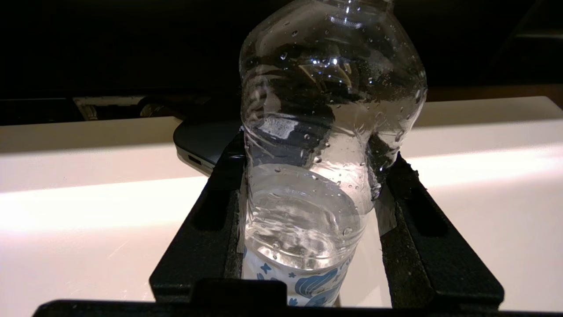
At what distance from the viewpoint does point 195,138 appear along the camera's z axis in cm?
22.0

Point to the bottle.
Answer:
[326,131]

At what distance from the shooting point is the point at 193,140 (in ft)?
0.717
